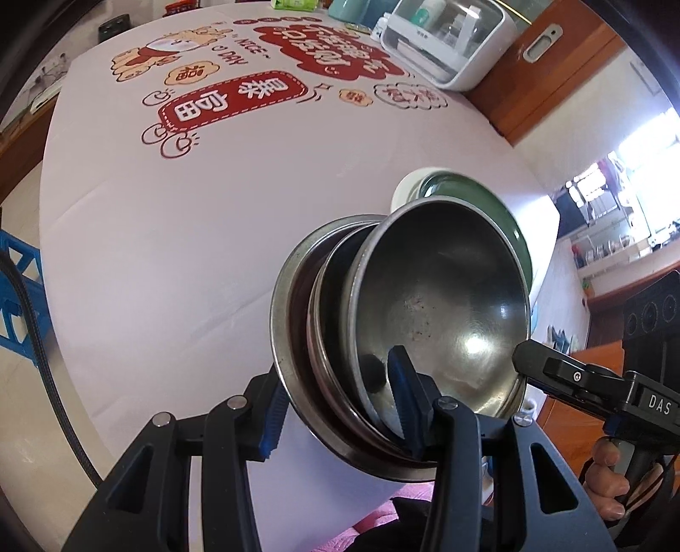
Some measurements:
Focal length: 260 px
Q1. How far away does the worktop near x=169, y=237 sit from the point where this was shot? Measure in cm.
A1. 18.9

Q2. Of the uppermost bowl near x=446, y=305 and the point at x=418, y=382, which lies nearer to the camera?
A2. point at x=418, y=382

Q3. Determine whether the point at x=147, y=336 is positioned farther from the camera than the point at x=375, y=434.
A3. Yep

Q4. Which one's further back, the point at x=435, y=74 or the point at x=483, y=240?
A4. point at x=435, y=74

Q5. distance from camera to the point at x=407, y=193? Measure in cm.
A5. 26.0

